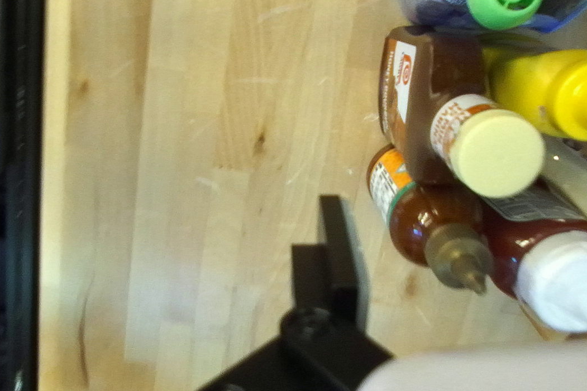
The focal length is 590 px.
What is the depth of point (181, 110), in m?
0.433
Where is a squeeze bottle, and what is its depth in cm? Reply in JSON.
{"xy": [557, 265], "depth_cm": 31.7}
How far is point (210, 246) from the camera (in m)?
0.471
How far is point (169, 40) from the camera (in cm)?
41.6
